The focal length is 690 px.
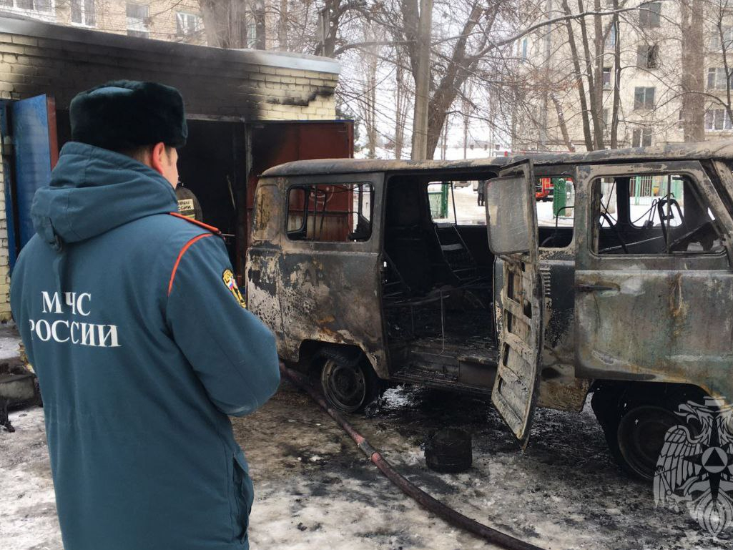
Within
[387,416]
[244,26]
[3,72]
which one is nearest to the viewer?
[387,416]

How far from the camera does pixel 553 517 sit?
3985 mm

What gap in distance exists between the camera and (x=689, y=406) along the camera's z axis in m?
4.09

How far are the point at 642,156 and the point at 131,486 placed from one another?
140 inches

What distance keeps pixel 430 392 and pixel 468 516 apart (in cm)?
248

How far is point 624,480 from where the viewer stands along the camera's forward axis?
4.45 m

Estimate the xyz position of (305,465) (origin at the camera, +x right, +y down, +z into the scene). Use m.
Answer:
(-0.42, 1.33, 4.83)

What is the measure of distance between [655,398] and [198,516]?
331 cm

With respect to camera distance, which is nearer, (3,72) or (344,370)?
(344,370)

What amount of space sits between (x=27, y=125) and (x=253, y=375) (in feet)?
24.7

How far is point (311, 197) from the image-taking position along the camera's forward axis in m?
5.91

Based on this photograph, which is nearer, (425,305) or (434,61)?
(425,305)

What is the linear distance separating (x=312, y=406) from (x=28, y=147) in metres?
4.74

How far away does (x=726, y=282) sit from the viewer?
3.87 m

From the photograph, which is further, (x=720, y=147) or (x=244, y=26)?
(x=244, y=26)

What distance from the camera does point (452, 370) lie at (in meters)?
5.25

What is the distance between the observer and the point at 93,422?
1.76 meters

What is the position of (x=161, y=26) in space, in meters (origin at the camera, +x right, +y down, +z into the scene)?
(-5.44, -6.58, 18.67)

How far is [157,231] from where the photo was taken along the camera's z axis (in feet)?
5.58

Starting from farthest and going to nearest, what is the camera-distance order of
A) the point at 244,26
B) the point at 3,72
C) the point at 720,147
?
the point at 244,26, the point at 3,72, the point at 720,147

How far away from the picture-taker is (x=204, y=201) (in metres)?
11.4

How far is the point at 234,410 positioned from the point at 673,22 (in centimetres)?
1721

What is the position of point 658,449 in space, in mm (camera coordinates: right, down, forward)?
(1832, 1093, 4268)
